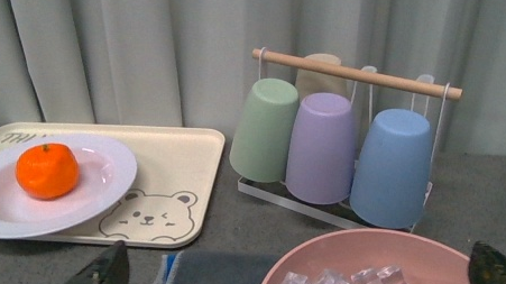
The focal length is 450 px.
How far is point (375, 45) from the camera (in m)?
0.664
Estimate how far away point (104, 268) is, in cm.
8.7
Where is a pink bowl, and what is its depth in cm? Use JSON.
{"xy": [433, 267], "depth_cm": 37.6}
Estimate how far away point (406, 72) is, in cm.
66.9
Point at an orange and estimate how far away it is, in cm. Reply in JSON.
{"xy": [46, 170], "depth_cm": 55.5}
